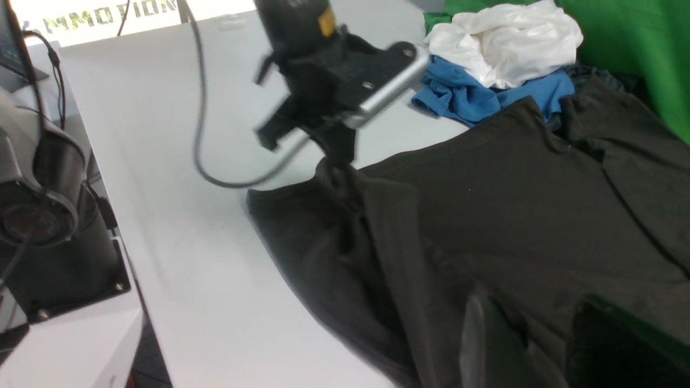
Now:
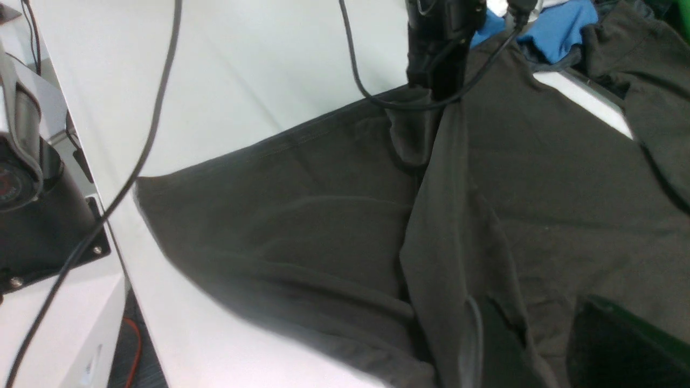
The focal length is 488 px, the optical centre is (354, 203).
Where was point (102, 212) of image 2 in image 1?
[124, 253]
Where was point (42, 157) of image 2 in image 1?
[80, 202]
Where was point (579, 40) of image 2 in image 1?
[558, 108]
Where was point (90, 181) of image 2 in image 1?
[114, 224]
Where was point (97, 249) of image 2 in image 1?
[119, 286]
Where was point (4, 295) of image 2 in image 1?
[31, 326]
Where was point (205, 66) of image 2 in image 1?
[222, 125]
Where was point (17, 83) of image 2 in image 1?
[64, 134]
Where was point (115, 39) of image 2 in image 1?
[140, 99]
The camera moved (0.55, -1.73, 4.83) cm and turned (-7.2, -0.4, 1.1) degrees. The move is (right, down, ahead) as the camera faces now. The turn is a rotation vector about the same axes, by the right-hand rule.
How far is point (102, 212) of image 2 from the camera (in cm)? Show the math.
Same point in image 1: (124, 253)
Lens distortion: small
Without the rotation = (124, 253) rotated by (7.2, 0.4, -1.1) degrees = (130, 196)
Shift in x = 130 − 102 = 28 px
Pixels from centre = 130 − 354 = -224 px
Depth = (focal length × move right − pixels from centre × move ahead) ÷ shift = (488 × 0.55 − (-224) × 4.83) ÷ 28 = (268.4 − (-1081.92)) ÷ 28 = 1350.32 ÷ 28 = 48.2 cm
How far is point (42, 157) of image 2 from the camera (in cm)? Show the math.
Same point in image 1: (80, 202)
Lens distortion: small
Without the rotation = (80, 202) rotated by (7.2, 0.4, -1.1) degrees = (82, 146)
Shift in x = 82 − 42 = 40 px
Pixels from centre = 82 − 354 = -272 px
Depth = (focal length × move right − pixels from centre × move ahead) ÷ shift = (488 × 0.55 − (-272) × 4.83) ÷ 40 = (268.4 − (-1313.76)) ÷ 40 = 1582.16 ÷ 40 = 39.6 cm
